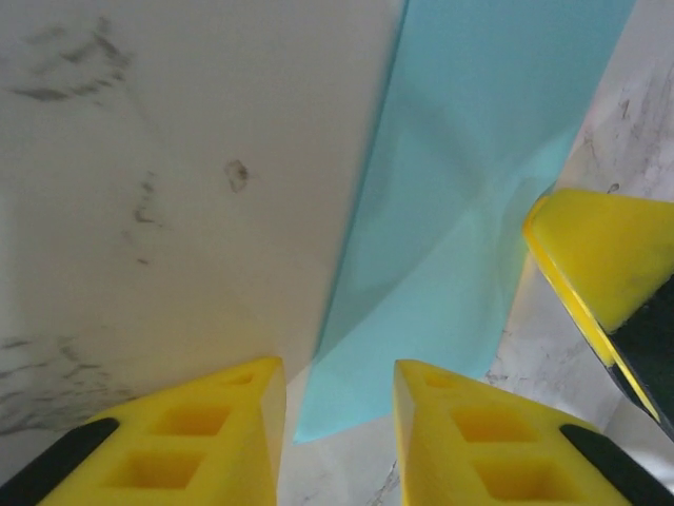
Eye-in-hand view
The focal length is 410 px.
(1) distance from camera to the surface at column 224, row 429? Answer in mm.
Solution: 61
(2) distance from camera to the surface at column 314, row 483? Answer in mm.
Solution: 119
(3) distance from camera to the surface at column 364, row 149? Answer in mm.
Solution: 85
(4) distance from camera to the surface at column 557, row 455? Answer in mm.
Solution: 55
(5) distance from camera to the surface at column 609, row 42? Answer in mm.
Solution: 141
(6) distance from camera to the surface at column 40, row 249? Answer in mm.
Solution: 54
